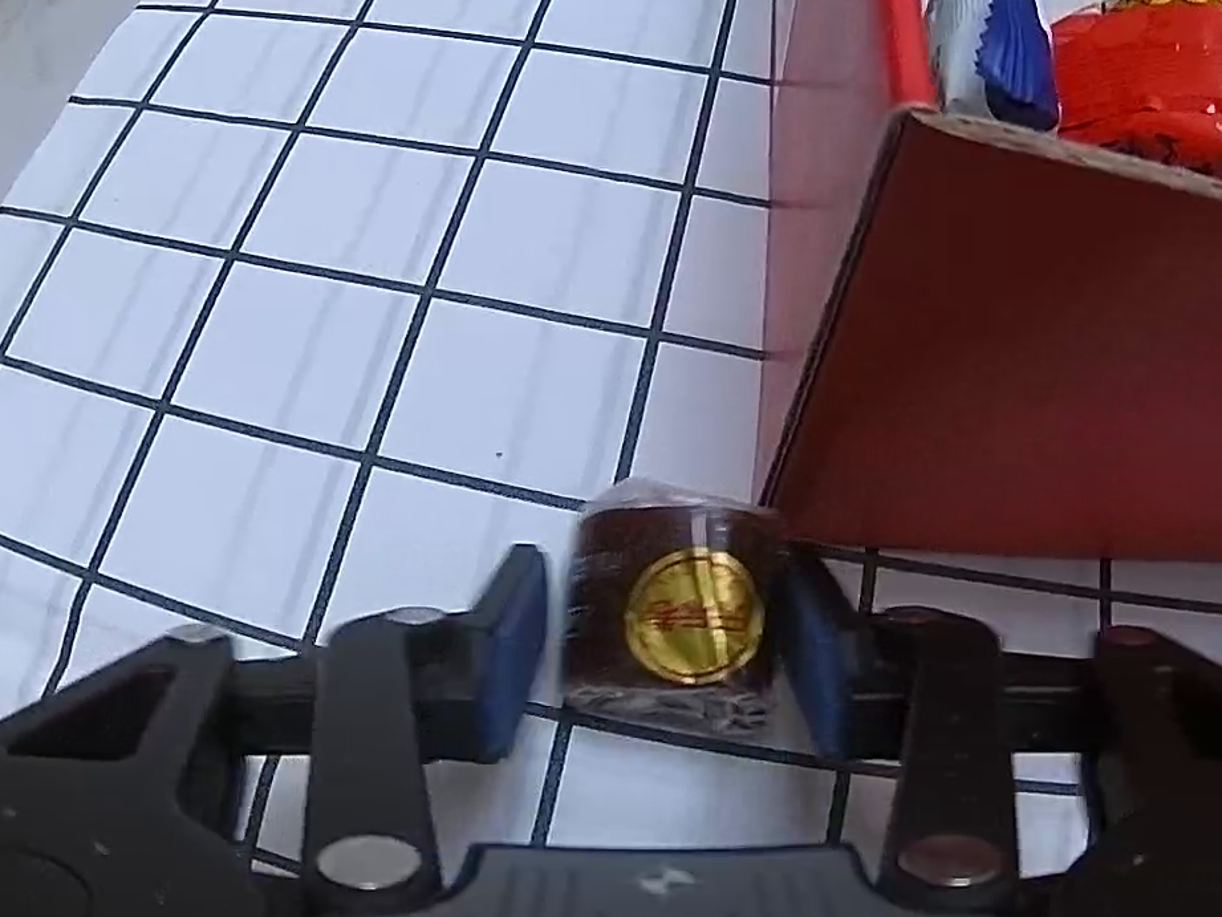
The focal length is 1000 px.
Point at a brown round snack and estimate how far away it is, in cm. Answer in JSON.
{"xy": [677, 607], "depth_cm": 13.4}
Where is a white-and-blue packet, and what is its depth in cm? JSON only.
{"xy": [993, 33], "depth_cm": 13.8}
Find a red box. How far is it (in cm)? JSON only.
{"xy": [1205, 418], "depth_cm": 11.8}
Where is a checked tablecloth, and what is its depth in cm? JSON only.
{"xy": [356, 140], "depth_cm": 22.1}
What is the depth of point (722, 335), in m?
0.20
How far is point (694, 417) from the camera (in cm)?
18.7
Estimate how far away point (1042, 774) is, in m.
0.15
